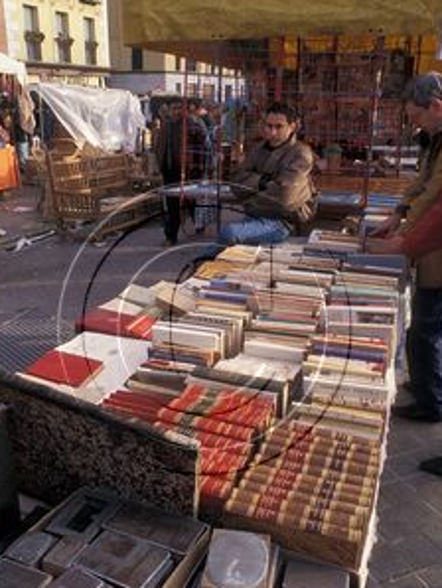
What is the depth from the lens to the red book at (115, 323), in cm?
270.7
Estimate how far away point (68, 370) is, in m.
2.286
